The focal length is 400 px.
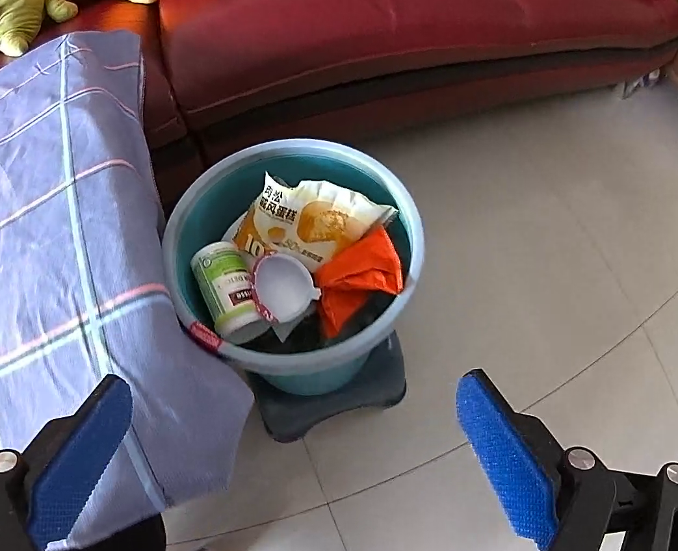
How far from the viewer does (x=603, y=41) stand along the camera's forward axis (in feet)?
2.495

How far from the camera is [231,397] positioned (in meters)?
0.251

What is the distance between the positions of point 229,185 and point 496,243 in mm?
650

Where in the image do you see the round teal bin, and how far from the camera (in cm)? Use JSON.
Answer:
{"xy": [398, 236], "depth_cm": 37.3}

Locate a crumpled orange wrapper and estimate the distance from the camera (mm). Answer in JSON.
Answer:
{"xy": [363, 275], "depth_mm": 330}

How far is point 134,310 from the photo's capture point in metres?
0.245

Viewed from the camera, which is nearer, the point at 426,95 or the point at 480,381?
the point at 480,381

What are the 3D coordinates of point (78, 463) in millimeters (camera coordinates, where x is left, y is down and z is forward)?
(58, 44, 70)

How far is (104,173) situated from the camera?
308mm

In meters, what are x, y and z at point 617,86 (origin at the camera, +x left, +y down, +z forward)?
(-1.116, -0.716, 1.155)

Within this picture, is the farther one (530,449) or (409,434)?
(409,434)

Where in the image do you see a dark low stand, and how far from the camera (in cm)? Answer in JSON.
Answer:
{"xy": [332, 412], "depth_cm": 58.7}

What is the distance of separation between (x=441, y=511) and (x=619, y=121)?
131.7cm

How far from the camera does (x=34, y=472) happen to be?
5.5 cm

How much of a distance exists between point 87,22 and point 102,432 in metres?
0.946

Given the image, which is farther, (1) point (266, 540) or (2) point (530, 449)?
(1) point (266, 540)

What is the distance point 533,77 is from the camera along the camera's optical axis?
0.815 meters

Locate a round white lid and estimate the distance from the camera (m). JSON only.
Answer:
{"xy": [278, 289], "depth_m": 0.349}

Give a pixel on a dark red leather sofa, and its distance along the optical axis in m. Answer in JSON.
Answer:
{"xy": [398, 10], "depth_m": 0.590}

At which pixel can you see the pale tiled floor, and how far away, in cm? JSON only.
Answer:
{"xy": [560, 269], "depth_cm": 81.7}

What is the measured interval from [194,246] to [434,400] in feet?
1.714

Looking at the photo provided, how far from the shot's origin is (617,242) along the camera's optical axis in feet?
2.784

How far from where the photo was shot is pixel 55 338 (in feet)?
0.772
